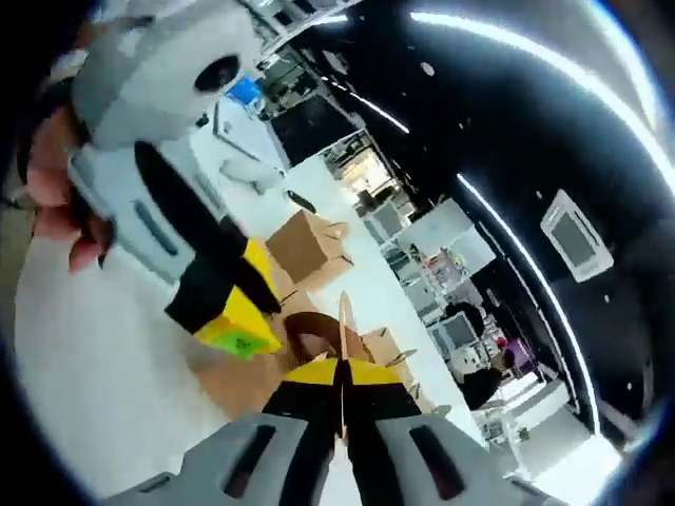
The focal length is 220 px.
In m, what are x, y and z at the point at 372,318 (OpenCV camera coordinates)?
(0.068, 0.142, 0.478)

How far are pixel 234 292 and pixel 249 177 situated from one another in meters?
0.298

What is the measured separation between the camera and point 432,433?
0.151 feet

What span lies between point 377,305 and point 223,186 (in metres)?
0.436

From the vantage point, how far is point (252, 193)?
0.335 meters

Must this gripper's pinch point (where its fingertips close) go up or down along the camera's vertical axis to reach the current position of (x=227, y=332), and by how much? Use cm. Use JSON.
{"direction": "up", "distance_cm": 2.1}

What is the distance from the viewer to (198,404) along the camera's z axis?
4.38 inches

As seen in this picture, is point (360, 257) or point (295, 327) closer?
point (295, 327)

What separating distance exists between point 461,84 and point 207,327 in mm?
3445

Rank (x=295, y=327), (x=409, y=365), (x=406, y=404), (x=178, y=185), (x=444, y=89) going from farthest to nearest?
1. (x=444, y=89)
2. (x=409, y=365)
3. (x=295, y=327)
4. (x=178, y=185)
5. (x=406, y=404)

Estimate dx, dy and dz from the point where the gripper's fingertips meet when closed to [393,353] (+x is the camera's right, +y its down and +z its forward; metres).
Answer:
(0.050, 0.062, 0.113)

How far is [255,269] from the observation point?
4.95 inches

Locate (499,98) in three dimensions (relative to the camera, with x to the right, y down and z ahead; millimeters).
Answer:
(1812, -1805, 1584)

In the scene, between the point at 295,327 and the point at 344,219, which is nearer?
the point at 295,327

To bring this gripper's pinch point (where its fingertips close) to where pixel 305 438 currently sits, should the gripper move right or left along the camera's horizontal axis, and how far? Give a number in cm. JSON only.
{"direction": "left", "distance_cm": 2.2}

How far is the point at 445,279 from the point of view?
3332 mm

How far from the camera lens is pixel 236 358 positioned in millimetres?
167

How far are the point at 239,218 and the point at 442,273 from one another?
358.6 cm

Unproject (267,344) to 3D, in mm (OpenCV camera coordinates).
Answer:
(-40, 47, 107)

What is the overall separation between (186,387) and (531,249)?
406.8cm

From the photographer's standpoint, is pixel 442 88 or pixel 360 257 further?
pixel 442 88

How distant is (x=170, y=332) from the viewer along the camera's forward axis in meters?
0.127

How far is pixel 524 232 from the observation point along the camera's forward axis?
2.663m

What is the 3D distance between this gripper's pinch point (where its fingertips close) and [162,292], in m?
0.161

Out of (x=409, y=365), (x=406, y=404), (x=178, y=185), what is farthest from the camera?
(x=409, y=365)

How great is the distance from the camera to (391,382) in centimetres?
8.6

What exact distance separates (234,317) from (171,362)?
0.100 m
